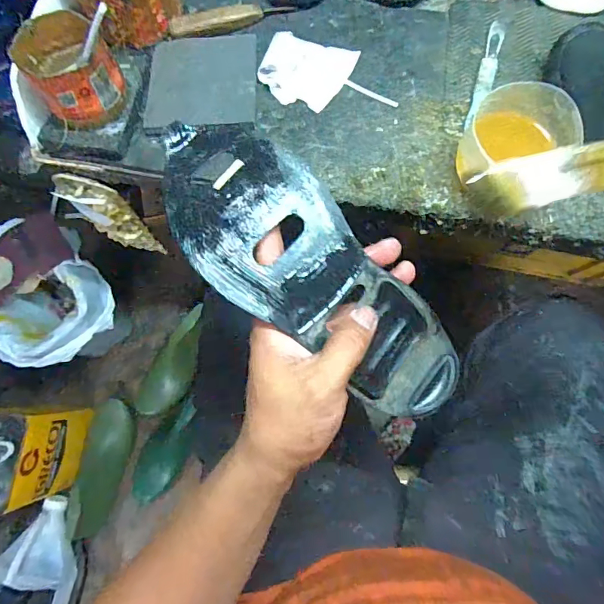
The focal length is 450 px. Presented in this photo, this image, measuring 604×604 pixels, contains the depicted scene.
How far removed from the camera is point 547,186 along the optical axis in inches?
7.53

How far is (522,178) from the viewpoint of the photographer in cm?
19.0

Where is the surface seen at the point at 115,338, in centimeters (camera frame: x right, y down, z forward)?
(-40.4, 7.5, 99.7)

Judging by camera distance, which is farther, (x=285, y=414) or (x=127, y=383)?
(x=127, y=383)

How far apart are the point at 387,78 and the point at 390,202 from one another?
0.149 metres

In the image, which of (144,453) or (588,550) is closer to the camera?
(588,550)

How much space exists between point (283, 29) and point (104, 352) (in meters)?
0.764

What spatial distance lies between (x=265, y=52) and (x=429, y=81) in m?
0.185

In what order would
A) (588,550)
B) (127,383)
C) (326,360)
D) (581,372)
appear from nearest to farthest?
(326,360), (588,550), (581,372), (127,383)

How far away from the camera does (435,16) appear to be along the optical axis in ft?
1.561

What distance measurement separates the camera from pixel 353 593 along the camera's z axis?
35.2 centimetres

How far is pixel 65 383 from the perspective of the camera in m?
0.934

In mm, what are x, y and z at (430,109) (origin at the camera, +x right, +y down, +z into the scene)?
(139, -207, 458)

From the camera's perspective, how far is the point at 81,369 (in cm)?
95.8

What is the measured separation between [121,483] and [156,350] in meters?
0.285

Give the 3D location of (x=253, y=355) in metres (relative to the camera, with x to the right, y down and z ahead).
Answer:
(-0.029, 0.032, 0.280)

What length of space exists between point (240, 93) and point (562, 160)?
0.372 meters

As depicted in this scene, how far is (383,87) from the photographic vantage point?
469 mm

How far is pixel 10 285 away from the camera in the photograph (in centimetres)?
82.8

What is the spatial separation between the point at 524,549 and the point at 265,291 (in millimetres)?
366

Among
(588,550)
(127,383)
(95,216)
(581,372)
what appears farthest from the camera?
(127,383)

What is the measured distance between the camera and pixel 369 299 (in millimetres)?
295

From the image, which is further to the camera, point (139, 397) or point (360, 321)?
point (139, 397)
